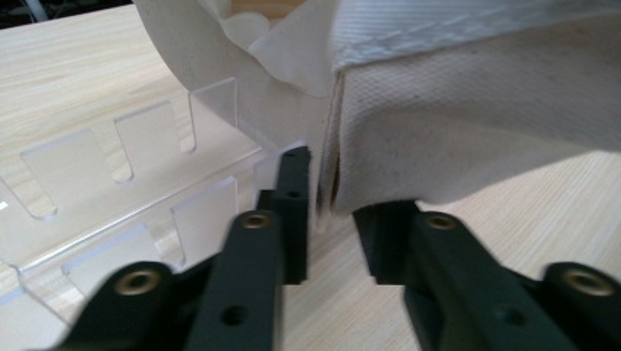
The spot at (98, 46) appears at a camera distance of 31.1 cm.
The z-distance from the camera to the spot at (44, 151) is 13.9 cm.
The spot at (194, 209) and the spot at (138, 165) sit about 6.8 cm from each other.
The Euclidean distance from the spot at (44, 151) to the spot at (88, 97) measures 15.1 cm.
